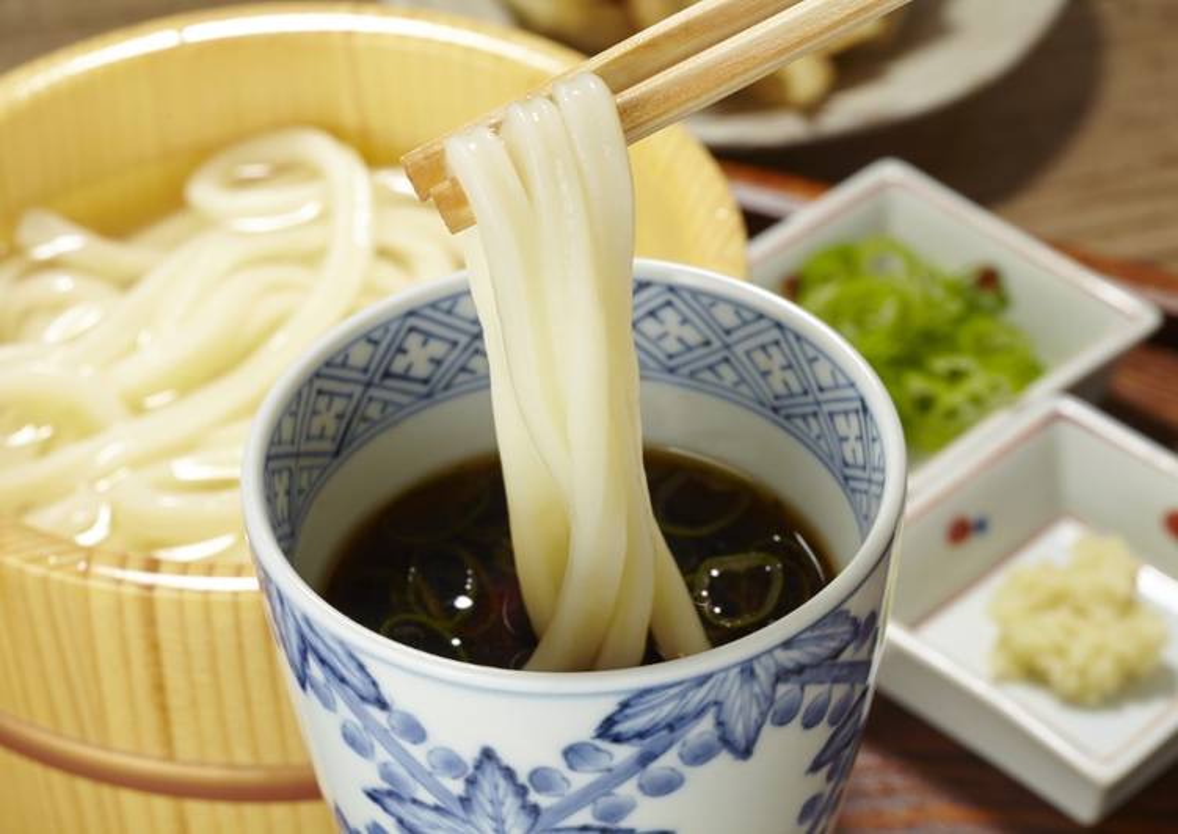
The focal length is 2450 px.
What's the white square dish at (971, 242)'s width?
7.1 cm
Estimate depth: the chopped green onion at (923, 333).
Somewhere near 48.4 cm.
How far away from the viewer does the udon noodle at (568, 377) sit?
I'd say 26.8 cm.
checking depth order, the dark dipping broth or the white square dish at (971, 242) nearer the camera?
It looks like the dark dipping broth is nearer.
